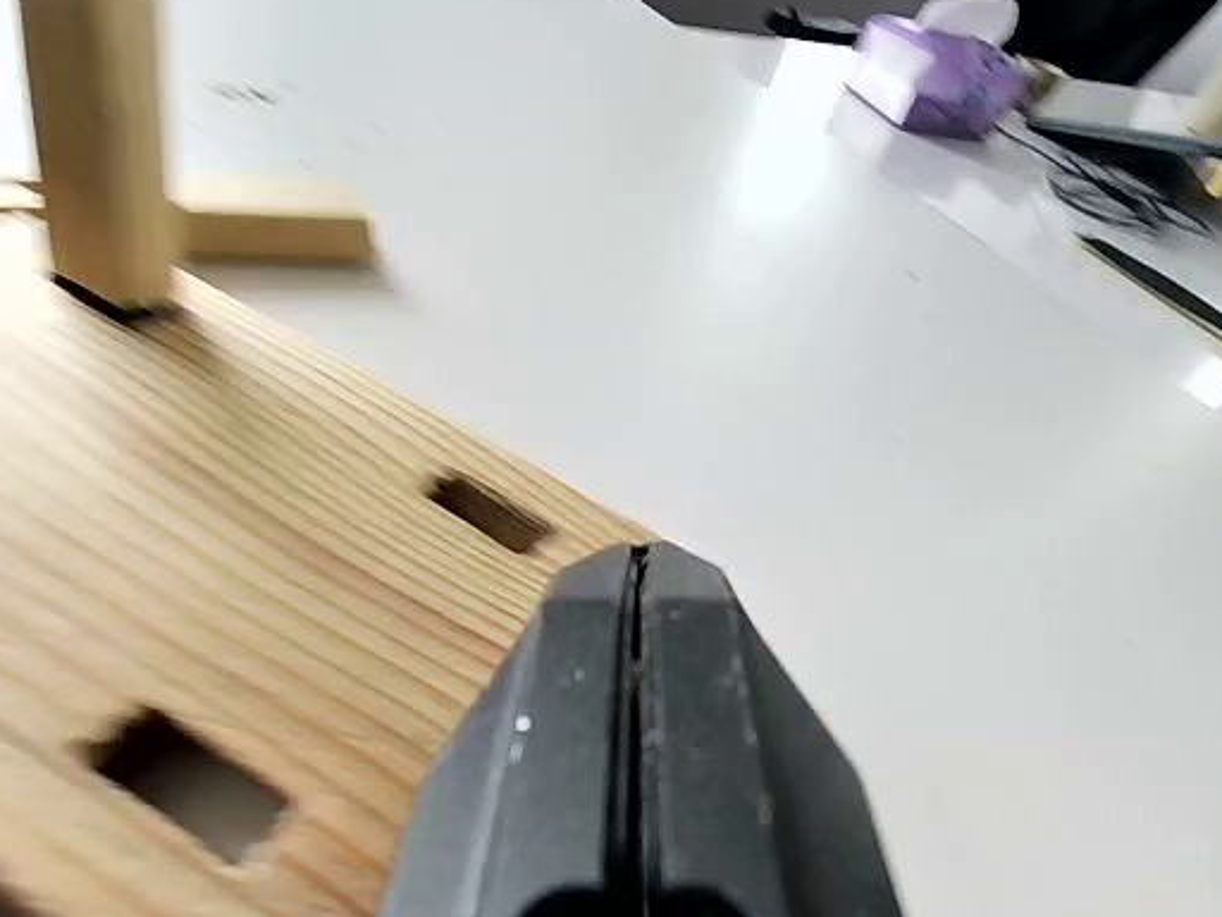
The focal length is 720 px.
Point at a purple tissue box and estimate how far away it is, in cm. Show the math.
Location: (936, 84)
Edges: (857, 60), (1013, 104)
Apparent size = √((1013 − 857)² + (104 − 60)²) = 162 px
Physical size ≈ 14.2 cm
Depth = focal length × physical size / apparent size = 720 × 14.2 / 162 = 63.1 cm
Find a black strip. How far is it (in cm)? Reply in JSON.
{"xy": [1139, 271], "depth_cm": 51.9}
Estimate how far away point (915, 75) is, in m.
0.612
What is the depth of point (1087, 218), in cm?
58.2
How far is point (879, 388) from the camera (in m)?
0.323
